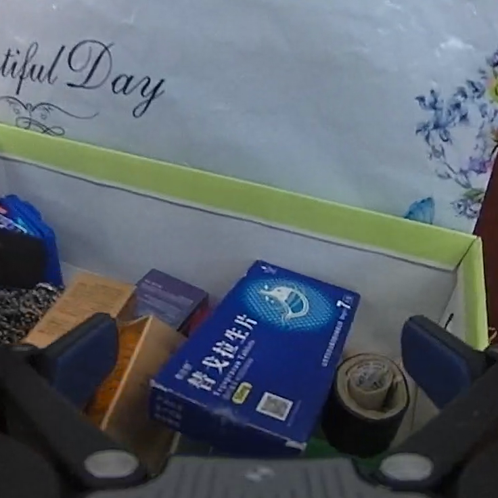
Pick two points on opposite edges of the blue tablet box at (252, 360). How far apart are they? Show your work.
Actual span ≈ 5.7 cm
Endpoints: (188, 339), (330, 387)
Span in pixels = √((330 - 188)² + (387 - 339)²) = 150 px
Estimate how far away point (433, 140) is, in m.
0.209
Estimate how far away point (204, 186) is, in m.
0.244
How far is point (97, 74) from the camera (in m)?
0.238
